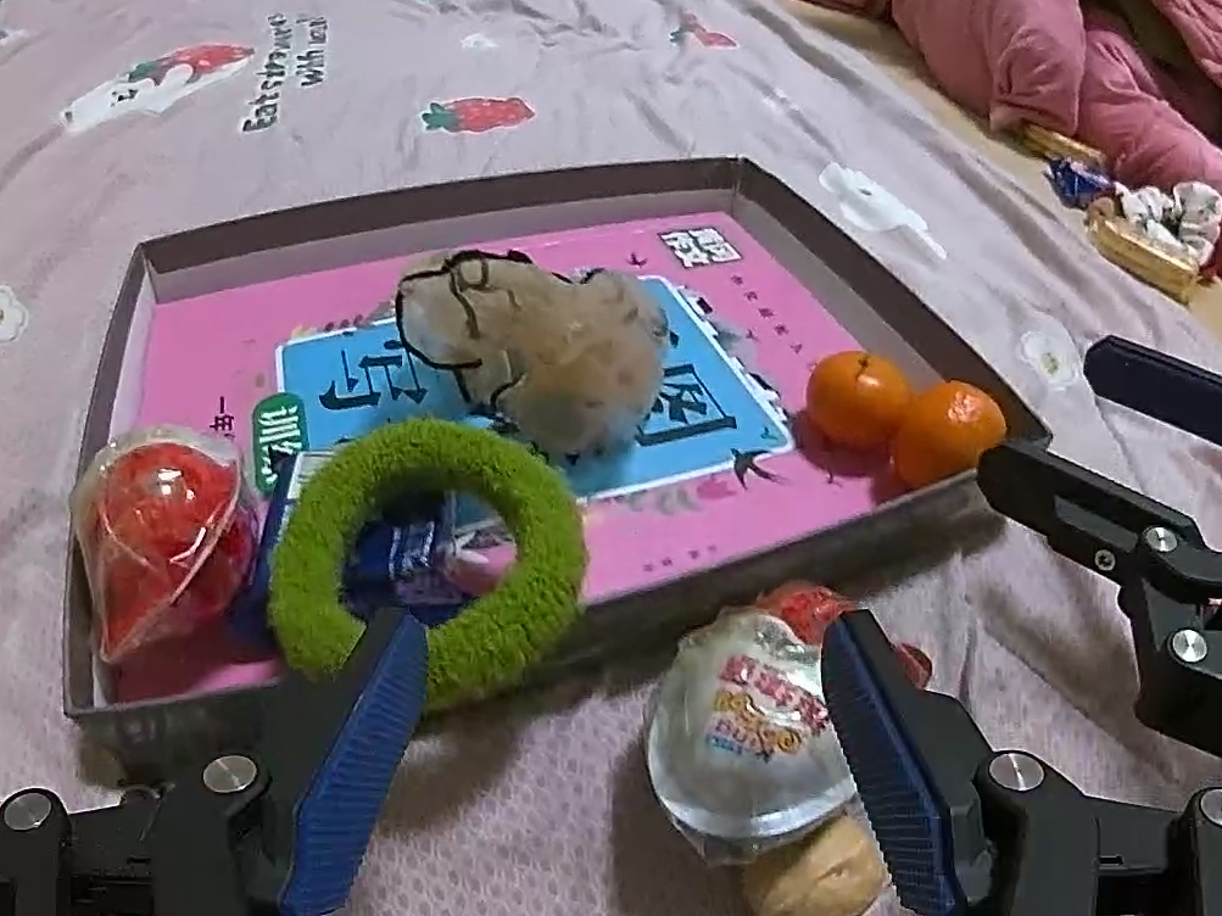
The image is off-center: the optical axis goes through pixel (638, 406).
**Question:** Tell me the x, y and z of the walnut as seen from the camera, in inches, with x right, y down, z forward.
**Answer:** [1.5, 4.0, 5.5]

